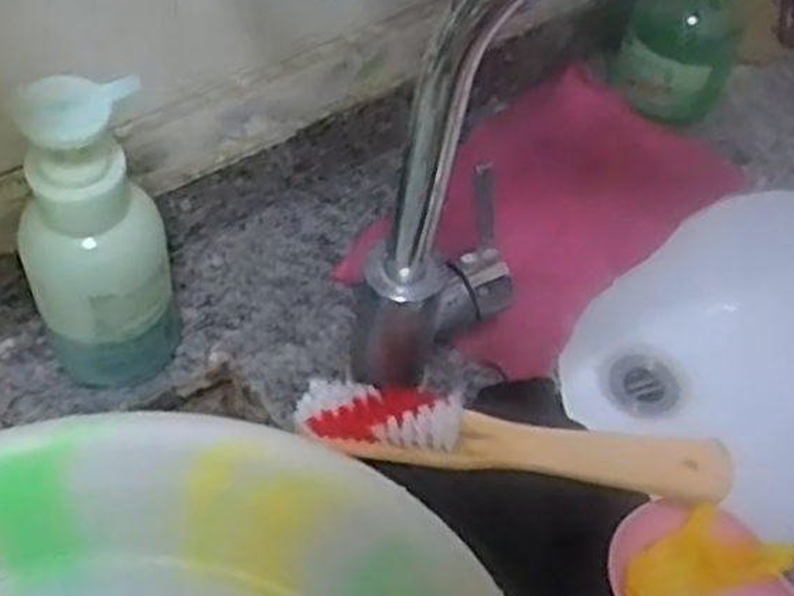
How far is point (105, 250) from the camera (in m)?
0.500
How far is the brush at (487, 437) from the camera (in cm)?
54.7
